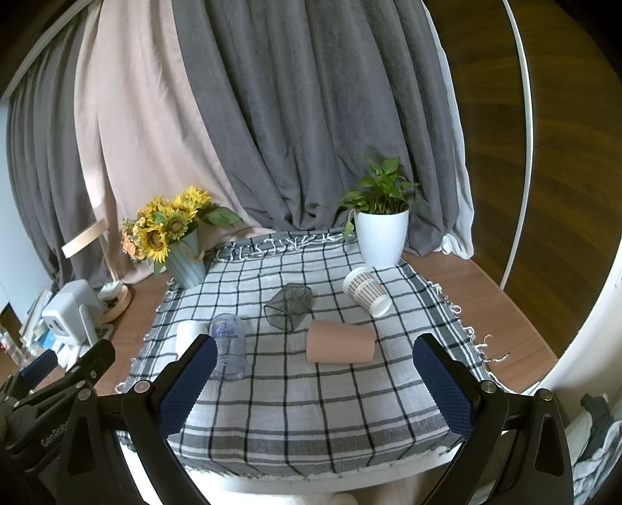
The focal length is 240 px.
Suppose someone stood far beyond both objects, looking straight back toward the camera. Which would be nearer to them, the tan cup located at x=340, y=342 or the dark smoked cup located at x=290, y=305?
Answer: the dark smoked cup
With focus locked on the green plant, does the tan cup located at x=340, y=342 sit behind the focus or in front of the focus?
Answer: in front of the focus
